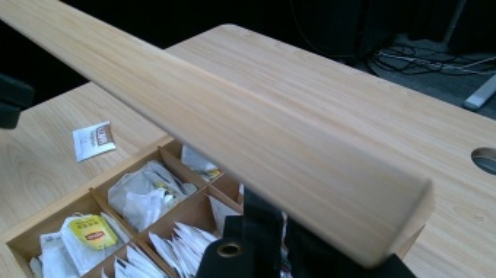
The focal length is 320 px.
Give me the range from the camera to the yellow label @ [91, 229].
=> ~24.7 centimeters
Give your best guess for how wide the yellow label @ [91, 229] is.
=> ~2.4 centimeters
